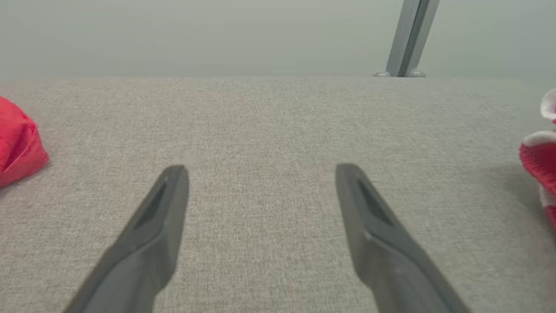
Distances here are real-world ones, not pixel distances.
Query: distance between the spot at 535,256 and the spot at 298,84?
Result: Measured in 3D, the distance from the spot at 535,256 to the spot at 298,84 is 23.8 cm.
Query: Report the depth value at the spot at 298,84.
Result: From the viewpoint of this photo, the spot at 298,84 is 36.5 cm away.
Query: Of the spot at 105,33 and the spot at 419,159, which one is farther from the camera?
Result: Comparing the spot at 105,33 and the spot at 419,159, the more distant object is the spot at 105,33.
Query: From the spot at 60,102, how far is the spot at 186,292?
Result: The real-world distance between the spot at 60,102 and the spot at 186,292 is approximately 22.1 cm.
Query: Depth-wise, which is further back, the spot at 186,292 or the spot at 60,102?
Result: Checking the spot at 186,292 against the spot at 60,102, the farther from the camera turns out to be the spot at 60,102.
